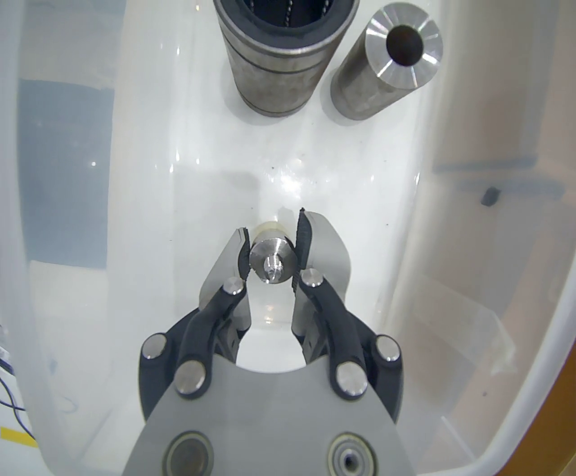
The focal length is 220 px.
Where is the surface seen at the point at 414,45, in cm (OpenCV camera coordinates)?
(6.1, -8.3, 8.9)

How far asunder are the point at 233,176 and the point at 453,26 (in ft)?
0.585

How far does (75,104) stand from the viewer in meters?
0.128

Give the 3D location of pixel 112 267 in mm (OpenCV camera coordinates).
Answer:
(-123, 28, 154)

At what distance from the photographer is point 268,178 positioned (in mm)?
147

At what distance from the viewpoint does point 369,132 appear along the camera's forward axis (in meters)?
0.145

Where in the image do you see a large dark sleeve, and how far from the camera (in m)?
(281, 58), 0.073 m

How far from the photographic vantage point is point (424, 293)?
0.475 ft

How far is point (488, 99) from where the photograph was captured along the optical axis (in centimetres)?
10.5

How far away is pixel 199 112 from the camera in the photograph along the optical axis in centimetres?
13.6

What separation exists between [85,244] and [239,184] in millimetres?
118

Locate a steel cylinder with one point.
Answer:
(382, 67)

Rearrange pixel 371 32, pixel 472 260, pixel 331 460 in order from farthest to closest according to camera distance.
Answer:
pixel 472 260 → pixel 371 32 → pixel 331 460

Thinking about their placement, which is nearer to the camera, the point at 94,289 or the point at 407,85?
the point at 407,85

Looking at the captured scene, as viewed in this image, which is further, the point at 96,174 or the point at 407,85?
the point at 96,174

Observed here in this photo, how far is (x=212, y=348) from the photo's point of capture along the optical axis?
6.6cm

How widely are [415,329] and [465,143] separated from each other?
12.7cm

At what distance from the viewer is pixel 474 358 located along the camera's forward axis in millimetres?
102

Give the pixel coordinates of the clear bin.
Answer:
(517, 361)
